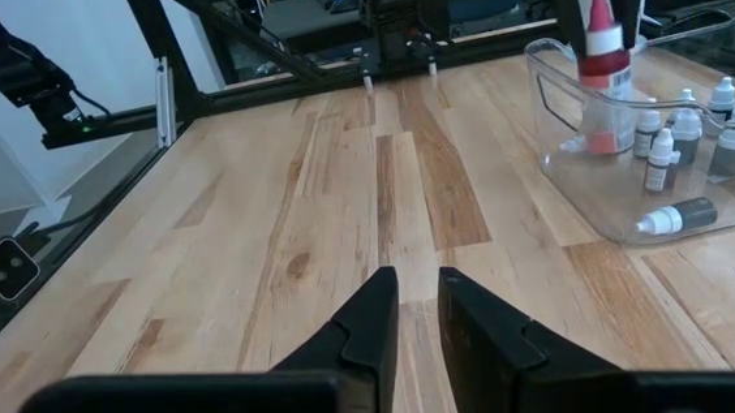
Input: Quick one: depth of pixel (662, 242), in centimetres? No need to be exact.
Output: 28 centimetres
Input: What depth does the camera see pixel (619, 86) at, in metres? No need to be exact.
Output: 0.30 metres
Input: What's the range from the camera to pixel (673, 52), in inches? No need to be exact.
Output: 22 inches
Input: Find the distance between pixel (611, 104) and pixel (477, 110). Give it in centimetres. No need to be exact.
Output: 26 centimetres
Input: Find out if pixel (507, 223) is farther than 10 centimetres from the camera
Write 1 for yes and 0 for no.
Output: 1
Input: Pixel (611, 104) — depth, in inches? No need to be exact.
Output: 11 inches
